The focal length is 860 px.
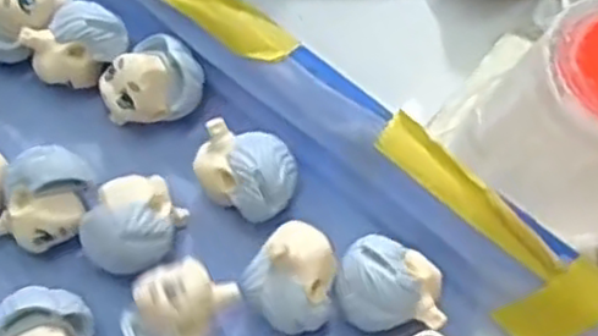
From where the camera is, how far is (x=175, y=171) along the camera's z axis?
24.8 cm

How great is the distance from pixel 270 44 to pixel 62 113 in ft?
0.220

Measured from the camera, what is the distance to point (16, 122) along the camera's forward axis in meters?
0.251

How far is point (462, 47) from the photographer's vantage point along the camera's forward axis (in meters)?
0.277

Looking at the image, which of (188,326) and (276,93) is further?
(276,93)

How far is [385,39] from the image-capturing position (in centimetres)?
28.0

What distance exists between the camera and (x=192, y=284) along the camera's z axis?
212 mm

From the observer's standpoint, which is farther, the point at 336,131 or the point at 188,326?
the point at 336,131

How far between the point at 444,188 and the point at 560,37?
49 mm

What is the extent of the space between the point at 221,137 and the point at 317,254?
4.3cm

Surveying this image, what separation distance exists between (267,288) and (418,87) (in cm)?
9.2

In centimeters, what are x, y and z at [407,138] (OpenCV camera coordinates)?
(2.9, -0.8, 22.8)

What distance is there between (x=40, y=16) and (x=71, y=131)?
3.4cm

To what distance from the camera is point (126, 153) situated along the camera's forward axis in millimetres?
248

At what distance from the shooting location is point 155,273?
0.216 meters

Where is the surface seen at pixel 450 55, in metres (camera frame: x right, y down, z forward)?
(0.049, -0.036, 0.275)

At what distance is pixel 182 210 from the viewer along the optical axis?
0.241 m

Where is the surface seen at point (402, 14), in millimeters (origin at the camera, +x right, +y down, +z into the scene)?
(34, -51, 282)

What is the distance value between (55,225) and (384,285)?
8.7 cm

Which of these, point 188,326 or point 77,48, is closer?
point 188,326

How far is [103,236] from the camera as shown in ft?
0.721
